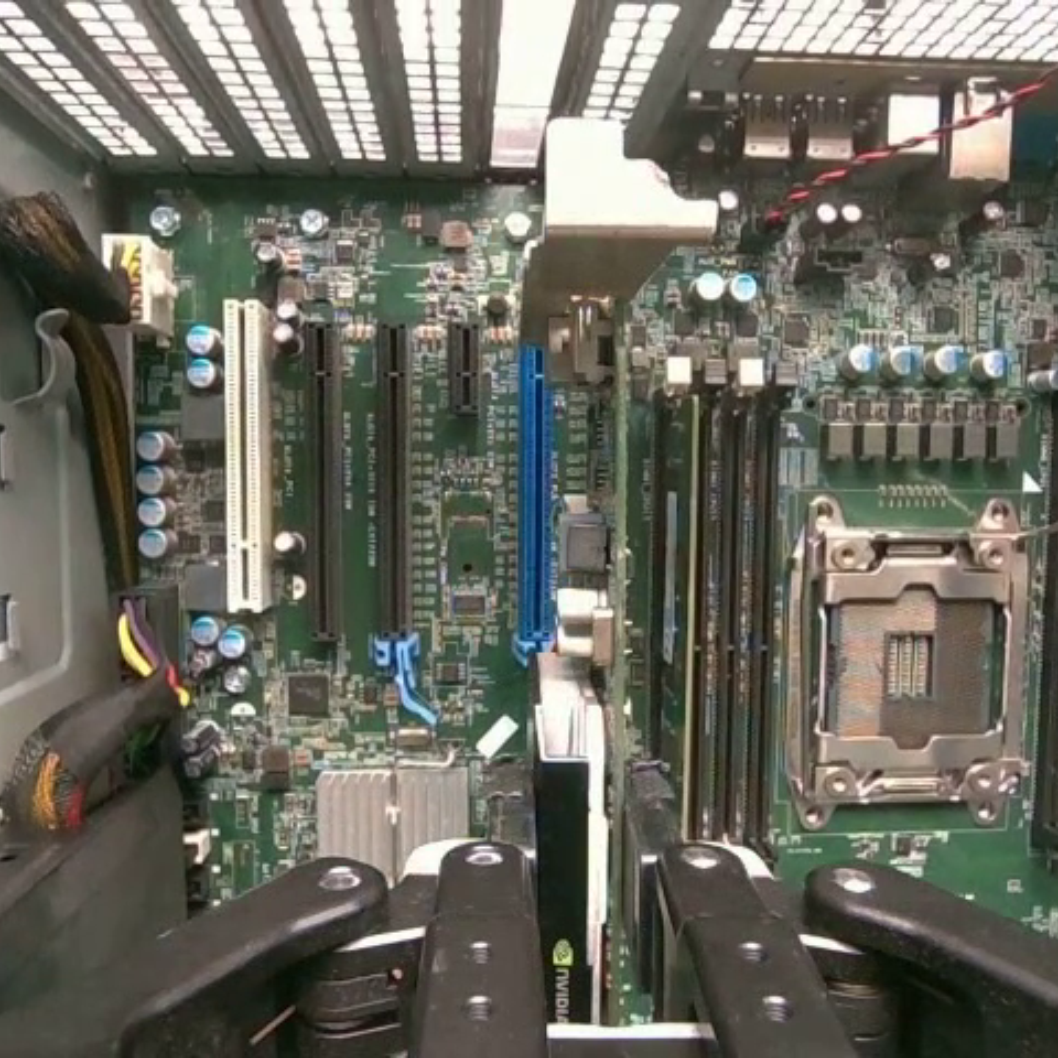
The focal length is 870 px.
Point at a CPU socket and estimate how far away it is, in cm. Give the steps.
Location: (907, 622)
Edges: (903, 800), (907, 529)
Span in the image = √((907 − 903)² + (800 − 529)²) = 271 px
Real span ≈ 8.4 cm
Distance = focal length × real span ÷ span in the image = 870 × 8.4 ÷ 271 = 27.0 cm
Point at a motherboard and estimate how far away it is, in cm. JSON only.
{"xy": [851, 402], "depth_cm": 26.0}
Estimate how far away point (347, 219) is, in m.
0.25
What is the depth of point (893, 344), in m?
0.26
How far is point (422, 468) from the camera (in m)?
0.25
